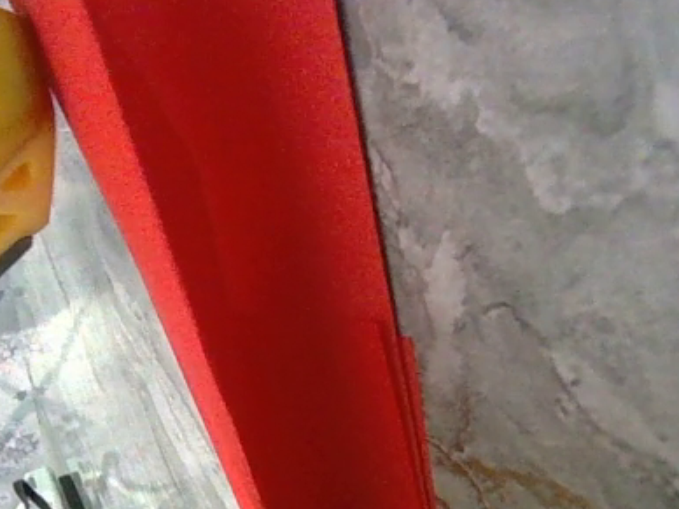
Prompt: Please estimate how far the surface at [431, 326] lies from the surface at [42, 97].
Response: 2.2 in.

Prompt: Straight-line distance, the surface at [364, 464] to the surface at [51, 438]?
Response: 23.1 in.

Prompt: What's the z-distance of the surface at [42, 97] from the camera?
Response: 3.3 in.

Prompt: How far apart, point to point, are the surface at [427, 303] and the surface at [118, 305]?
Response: 6.2 in.

